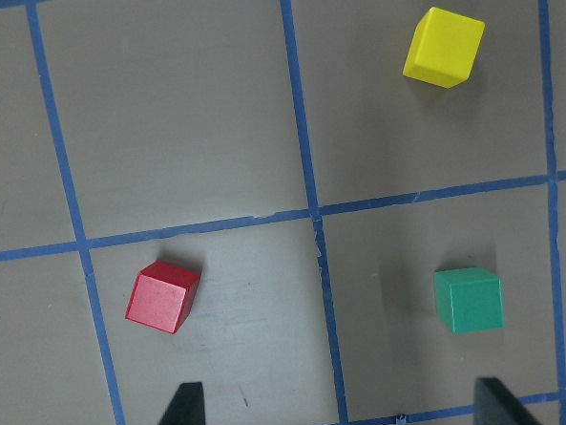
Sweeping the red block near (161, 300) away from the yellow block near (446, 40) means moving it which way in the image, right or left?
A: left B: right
A
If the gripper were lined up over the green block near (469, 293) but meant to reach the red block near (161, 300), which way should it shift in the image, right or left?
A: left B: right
A
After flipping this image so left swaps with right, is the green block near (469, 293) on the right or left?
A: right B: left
B
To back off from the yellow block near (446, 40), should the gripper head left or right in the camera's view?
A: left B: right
A
